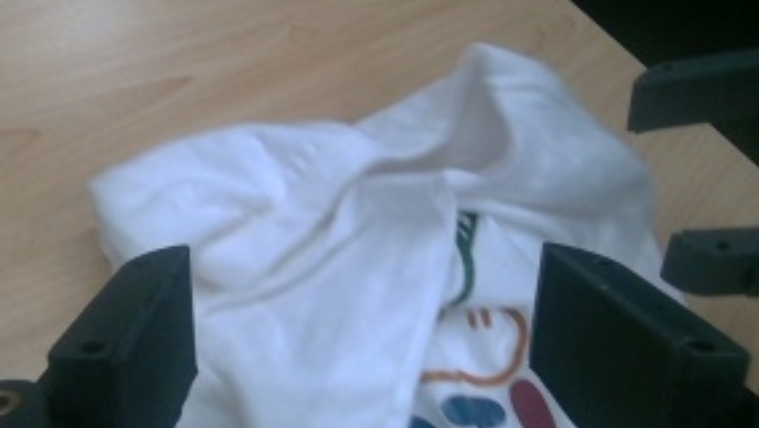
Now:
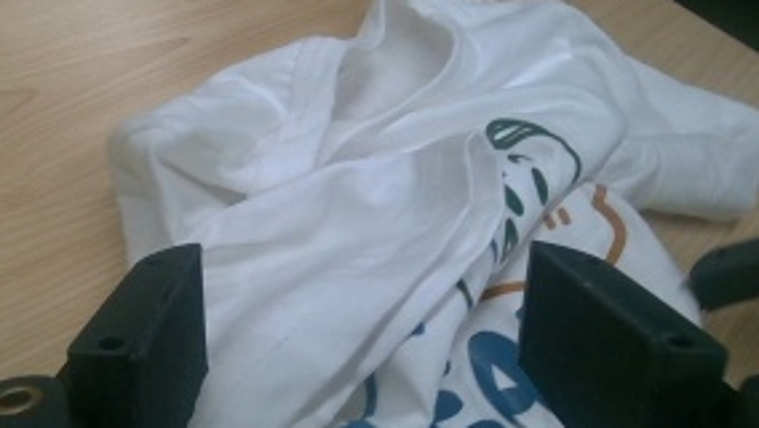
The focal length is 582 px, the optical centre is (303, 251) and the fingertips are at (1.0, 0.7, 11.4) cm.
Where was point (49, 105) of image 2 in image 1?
[52, 149]
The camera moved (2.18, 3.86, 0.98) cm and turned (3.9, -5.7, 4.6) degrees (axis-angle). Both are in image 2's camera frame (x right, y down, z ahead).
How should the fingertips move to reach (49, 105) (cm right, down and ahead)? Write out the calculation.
Match in image 1: (52, 149)
Lens distortion: small
Without the rotation = (52, 149) rotated by (-3.9, 5.7, -4.6) degrees = (114, 210)
Disparity in y = 210 − 105 = 105 px
Pixels from centre = 210 − 251 = -41 px
Depth = (focal length × move down − pixels from centre × move ahead) / disparity = (582 × 3.86 − (-41) × 0.98) / 105 = (2246.52 − (-40.18)) / 105 = 2286.7 / 105 = 21.8 cm
Right of the camera = (x − centre x) × depth / focal length = (49 − 303) × 21.8 / 582 = -9.5 cm
Down from the camera = (y − centre y) × depth / focal length = (105 − 251) × 21.8 / 582 = -5.5 cm
From the fingertips = (right, down, depth) − fingertips = (-9.5, -5.5, 21.8) − (1.0, 0.7, 11.4) = (-10.5, -6.2, 10.4) cm
Between the fingers? no
